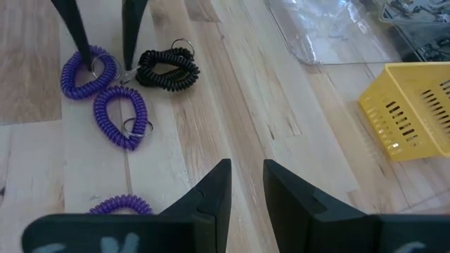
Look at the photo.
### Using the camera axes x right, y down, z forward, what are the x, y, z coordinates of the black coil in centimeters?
(-4.8, -4.4, 21.6)

